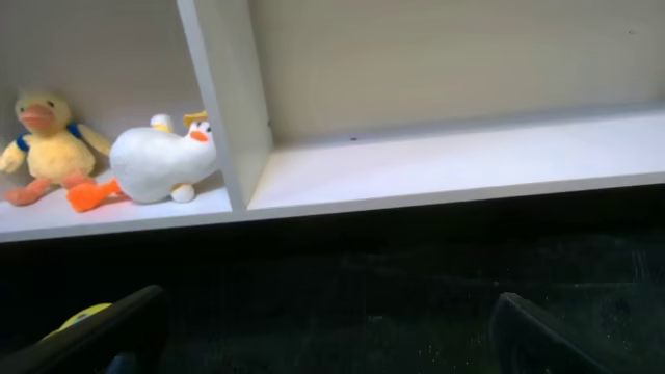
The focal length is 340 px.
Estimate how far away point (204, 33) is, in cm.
25.3
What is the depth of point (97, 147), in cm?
43.5
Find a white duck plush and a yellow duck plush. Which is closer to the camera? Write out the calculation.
White duck plush: at (162, 161), depth ≈ 32.4 cm
Yellow duck plush: at (60, 159), depth ≈ 39.7 cm
Depths: 32.4 < 39.7
Closer: white duck plush
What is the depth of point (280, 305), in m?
0.33
